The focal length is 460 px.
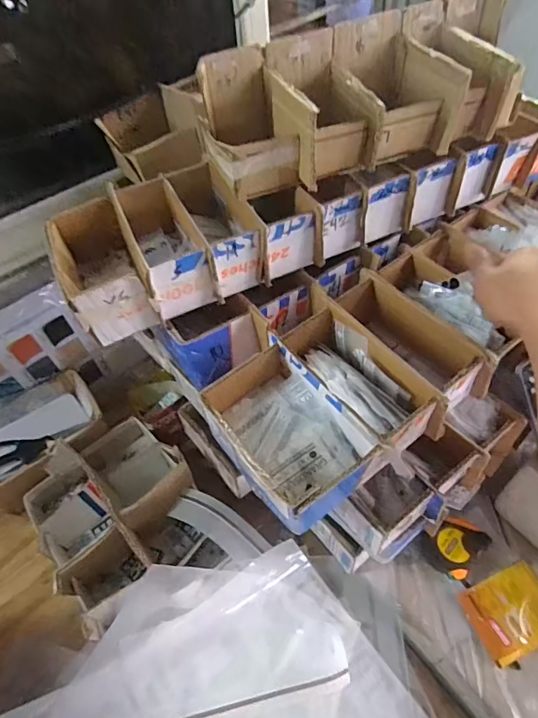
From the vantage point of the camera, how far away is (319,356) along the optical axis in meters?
0.490

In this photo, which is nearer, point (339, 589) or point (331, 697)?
point (331, 697)

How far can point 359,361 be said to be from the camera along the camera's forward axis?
1.625 ft

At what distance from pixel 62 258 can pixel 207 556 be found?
448 millimetres

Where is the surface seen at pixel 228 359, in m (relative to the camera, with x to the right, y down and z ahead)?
(-0.047, 0.000, 0.531)

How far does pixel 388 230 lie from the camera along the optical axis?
563mm

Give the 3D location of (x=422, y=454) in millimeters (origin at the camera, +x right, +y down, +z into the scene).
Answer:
(179, 112, 540)

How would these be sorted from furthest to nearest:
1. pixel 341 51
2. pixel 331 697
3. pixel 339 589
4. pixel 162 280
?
pixel 339 589 → pixel 331 697 → pixel 341 51 → pixel 162 280

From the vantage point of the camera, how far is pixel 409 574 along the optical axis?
0.624 meters

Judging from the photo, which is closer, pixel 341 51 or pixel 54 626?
pixel 341 51

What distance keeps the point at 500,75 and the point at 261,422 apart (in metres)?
0.429

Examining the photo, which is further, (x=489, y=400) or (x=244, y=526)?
(x=244, y=526)

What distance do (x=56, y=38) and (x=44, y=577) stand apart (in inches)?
33.14

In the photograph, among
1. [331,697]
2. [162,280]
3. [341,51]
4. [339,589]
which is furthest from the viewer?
[339,589]

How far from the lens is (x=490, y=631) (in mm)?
577

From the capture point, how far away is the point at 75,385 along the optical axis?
833 millimetres

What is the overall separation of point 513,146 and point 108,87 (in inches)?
26.46

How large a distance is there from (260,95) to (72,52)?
470 millimetres

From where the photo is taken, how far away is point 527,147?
55.2 cm

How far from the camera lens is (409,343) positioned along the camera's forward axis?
53.4 cm

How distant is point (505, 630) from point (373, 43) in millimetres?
714

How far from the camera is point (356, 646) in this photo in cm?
59.2

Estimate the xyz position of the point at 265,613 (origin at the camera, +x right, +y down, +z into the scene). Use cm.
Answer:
(-0.4, 33.6, 61.0)
